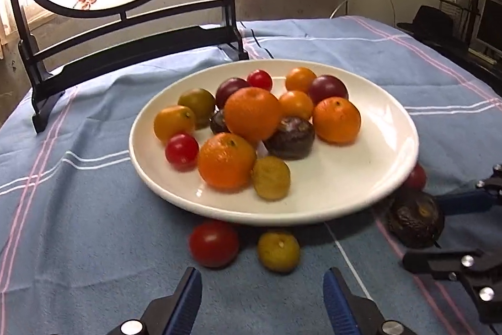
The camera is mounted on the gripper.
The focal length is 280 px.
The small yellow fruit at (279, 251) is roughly 25 mm across.
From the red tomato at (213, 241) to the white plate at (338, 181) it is 108 mm.
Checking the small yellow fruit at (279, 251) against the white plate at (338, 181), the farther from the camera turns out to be the white plate.
